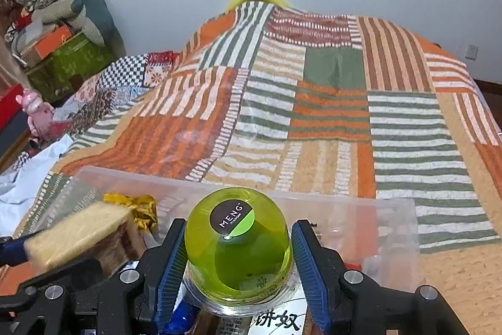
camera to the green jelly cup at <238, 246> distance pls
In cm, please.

8.9

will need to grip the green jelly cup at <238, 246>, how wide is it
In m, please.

0.041

